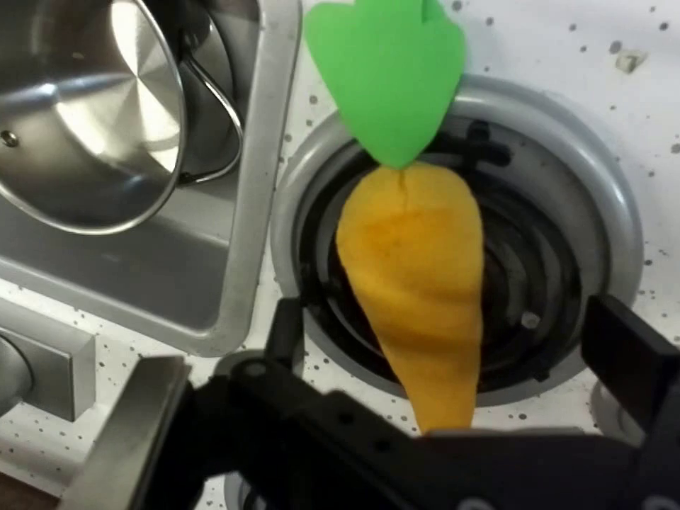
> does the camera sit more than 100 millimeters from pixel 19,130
yes
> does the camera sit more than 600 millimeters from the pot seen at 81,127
no
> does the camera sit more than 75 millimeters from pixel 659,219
yes
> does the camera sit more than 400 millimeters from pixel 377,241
no
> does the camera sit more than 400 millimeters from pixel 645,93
no
